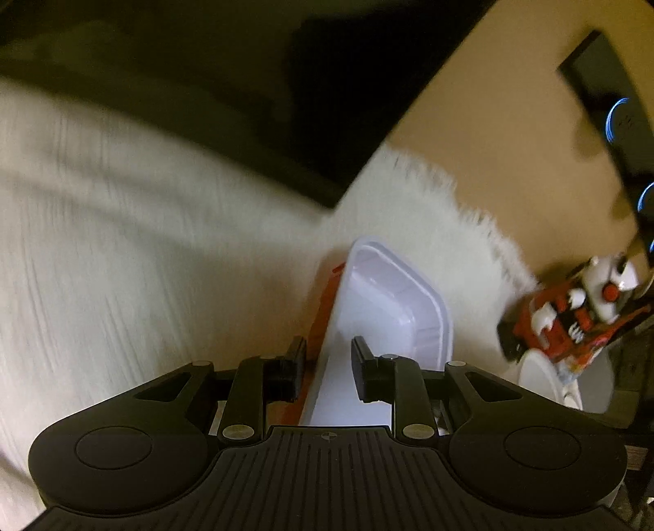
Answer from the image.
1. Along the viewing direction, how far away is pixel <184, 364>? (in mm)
~158 mm
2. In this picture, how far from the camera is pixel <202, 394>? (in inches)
~3.1 in
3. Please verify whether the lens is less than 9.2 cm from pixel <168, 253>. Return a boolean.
False
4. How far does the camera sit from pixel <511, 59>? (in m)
~0.215 m
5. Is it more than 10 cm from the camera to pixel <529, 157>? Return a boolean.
True
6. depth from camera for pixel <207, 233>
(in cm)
~20.5 cm
